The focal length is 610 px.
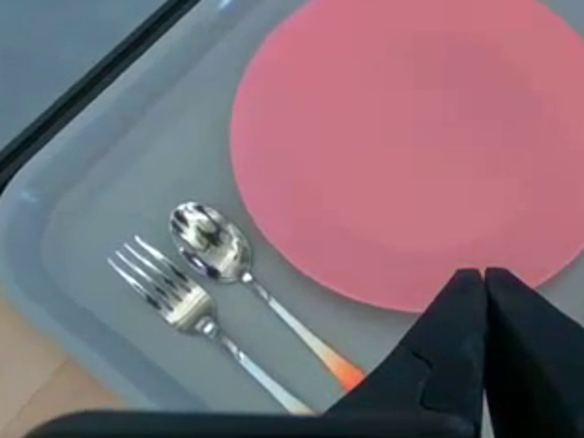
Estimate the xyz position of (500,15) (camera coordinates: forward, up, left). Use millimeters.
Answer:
(410, 146, -149)

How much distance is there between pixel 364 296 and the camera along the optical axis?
0.359 meters

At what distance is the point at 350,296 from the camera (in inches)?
14.12

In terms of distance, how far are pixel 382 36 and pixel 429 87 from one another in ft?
0.173

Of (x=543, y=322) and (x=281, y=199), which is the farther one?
(x=281, y=199)

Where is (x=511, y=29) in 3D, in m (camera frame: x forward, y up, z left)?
(0.407, 0.136, -0.156)

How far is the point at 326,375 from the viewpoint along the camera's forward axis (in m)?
0.350

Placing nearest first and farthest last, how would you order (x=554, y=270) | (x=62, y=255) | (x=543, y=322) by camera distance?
1. (x=543, y=322)
2. (x=554, y=270)
3. (x=62, y=255)

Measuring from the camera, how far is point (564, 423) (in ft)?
0.190

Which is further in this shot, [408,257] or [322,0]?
[322,0]

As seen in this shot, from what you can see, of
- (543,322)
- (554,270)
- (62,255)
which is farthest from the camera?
(62,255)

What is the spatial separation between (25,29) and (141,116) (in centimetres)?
113.5

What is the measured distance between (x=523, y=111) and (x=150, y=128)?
25.4 centimetres

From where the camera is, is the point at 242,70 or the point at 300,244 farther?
the point at 242,70

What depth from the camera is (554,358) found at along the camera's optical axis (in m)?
0.068

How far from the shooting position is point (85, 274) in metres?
0.399

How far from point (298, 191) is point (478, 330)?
0.320 meters

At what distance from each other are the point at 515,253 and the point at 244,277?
165mm

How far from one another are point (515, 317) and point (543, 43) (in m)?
0.376

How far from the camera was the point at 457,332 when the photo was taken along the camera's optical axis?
0.077 metres

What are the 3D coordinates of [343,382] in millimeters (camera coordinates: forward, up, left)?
(346, -92, -30)

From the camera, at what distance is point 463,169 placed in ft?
1.256

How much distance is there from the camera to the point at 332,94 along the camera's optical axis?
41.9 centimetres
